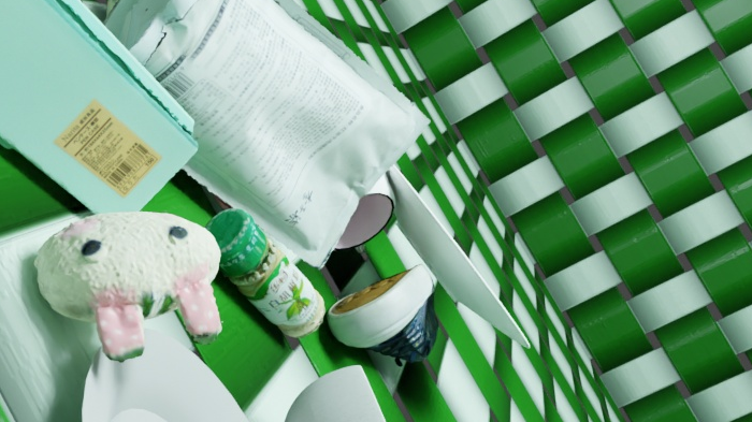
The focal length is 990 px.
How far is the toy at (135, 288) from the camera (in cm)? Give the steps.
Opposite edges: (34, 266), (219, 266)
True size ≈ 8.8 cm
Size in pixels = 219 − 34 = 185 px
Depth = focal length × true size ÷ size in pixels = 990 × 8.8 ÷ 185 = 47.1 cm
